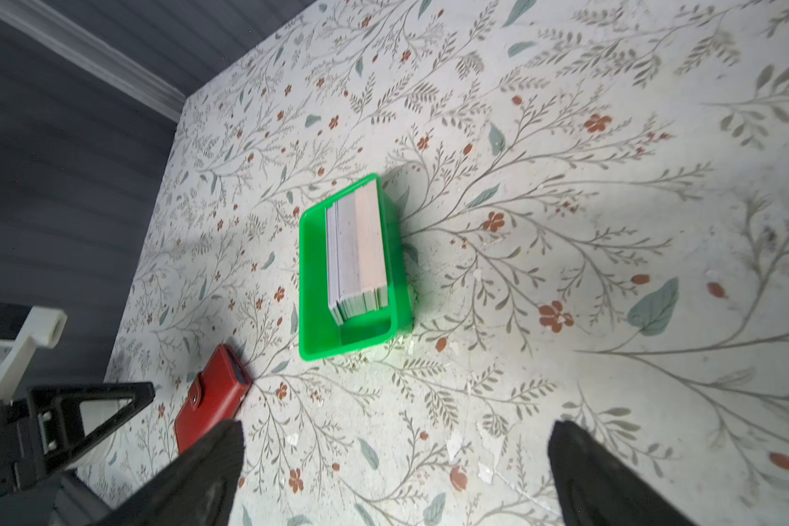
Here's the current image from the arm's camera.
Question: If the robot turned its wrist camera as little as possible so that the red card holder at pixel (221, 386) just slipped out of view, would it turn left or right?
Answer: right

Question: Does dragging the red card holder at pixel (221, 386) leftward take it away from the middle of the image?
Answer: yes

